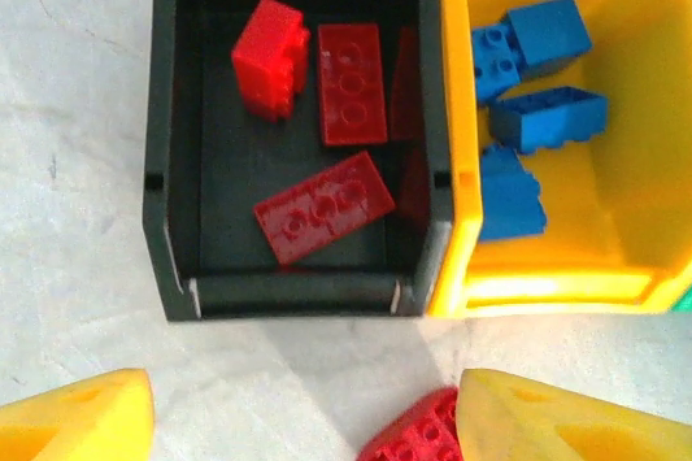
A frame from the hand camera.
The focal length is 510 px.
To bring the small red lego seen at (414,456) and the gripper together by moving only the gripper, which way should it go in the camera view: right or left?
right

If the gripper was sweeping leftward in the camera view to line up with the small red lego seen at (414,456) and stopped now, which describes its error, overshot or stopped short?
overshot

